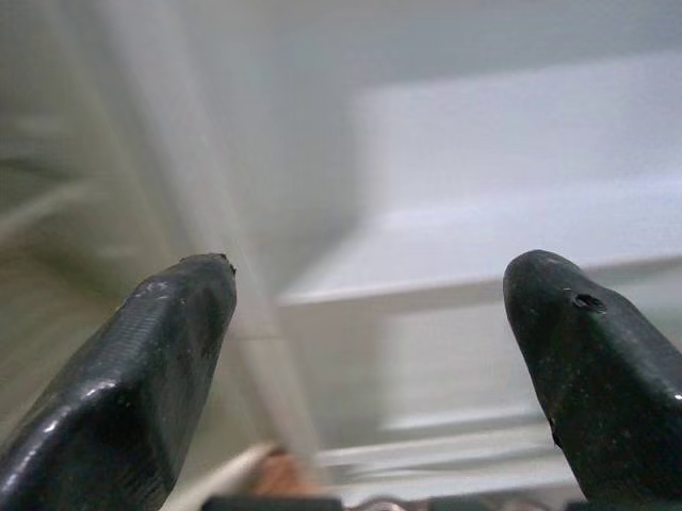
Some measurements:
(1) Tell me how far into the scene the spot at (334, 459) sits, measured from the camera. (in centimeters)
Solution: Around 46.5 centimeters
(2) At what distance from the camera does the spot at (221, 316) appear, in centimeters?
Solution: Around 9.3 centimeters
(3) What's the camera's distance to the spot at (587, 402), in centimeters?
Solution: Around 7.0 centimeters
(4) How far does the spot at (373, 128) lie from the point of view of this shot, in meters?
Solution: Around 0.292 meters
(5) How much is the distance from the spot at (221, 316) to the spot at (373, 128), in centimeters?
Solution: Around 22.7 centimeters
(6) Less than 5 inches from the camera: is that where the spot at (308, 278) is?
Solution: No
